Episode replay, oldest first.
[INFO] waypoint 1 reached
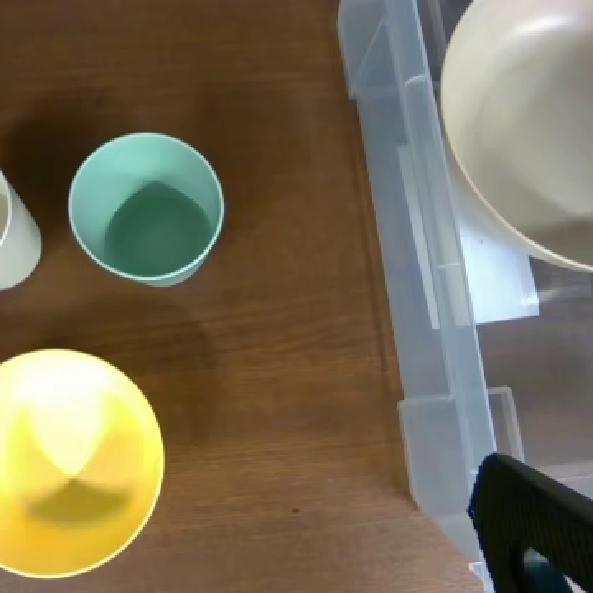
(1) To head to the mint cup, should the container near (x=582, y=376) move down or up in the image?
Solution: up
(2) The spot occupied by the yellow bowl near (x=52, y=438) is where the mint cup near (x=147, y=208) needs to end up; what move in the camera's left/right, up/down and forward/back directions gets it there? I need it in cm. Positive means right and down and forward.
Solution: (-5.7, 14.6, -2.0)
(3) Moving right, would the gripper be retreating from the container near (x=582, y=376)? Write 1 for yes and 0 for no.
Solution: 0
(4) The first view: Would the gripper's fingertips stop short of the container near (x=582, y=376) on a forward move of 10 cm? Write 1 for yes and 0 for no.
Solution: 1
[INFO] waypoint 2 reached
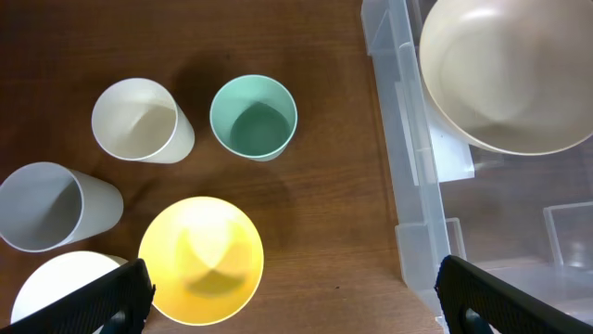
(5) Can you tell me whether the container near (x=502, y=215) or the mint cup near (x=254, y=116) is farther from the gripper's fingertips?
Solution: container
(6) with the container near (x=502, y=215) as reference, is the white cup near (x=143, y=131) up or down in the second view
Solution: up
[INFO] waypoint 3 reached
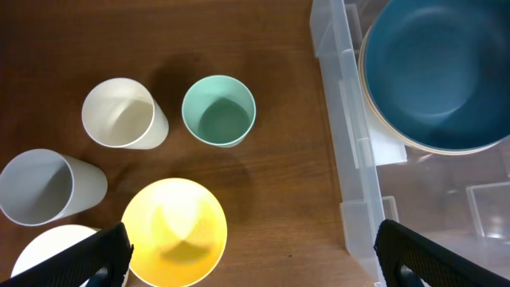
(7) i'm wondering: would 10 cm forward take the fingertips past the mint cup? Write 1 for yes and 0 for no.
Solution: 0
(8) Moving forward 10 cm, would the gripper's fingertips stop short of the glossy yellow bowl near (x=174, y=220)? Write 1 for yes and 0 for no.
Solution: 1
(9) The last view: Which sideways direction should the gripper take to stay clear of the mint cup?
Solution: right
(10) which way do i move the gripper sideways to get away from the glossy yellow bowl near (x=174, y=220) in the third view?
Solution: right
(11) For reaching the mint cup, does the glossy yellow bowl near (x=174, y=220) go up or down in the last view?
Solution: up
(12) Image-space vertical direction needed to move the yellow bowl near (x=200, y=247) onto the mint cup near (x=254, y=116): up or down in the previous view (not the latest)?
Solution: up
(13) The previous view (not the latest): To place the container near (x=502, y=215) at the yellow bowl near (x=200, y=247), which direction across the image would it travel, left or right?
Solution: left
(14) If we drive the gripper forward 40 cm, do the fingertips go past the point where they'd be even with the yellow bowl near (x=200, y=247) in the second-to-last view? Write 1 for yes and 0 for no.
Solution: 1
